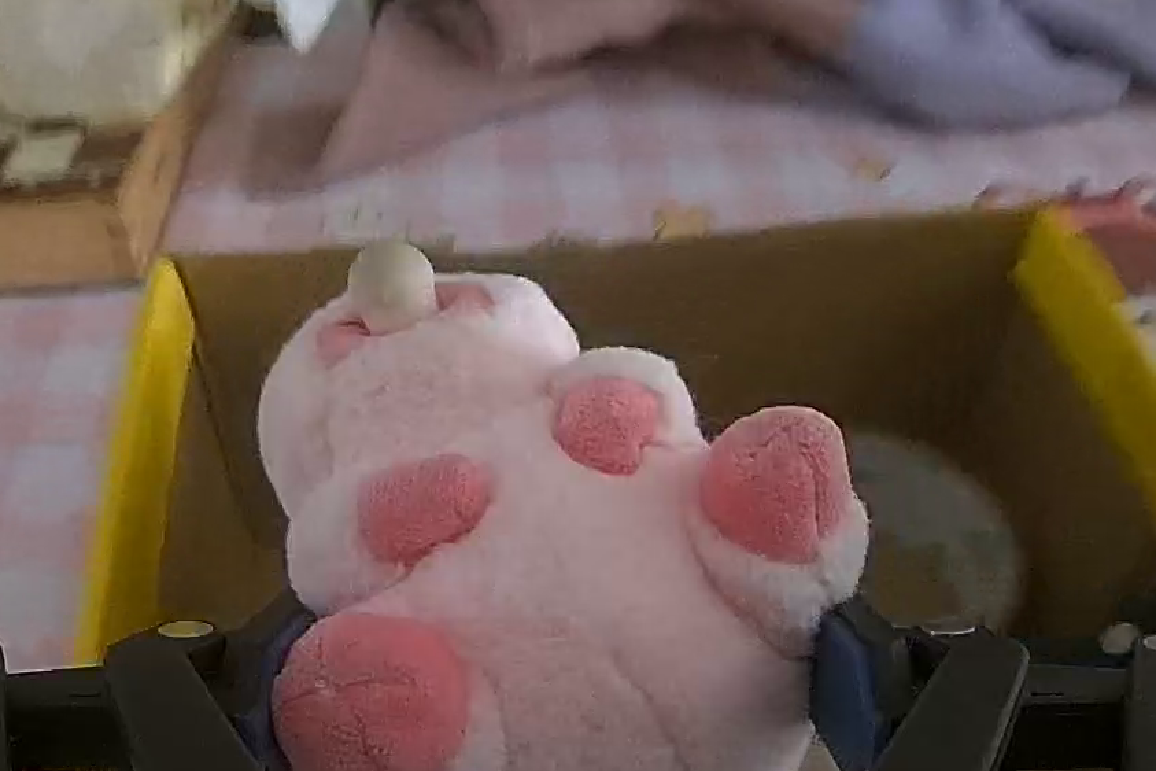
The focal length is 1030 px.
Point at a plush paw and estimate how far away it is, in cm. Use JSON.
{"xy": [373, 694], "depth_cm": 9.9}
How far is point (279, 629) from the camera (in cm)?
11.1
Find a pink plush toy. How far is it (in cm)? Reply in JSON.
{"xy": [564, 601], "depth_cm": 11.3}
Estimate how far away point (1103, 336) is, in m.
0.233
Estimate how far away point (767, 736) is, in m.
0.113
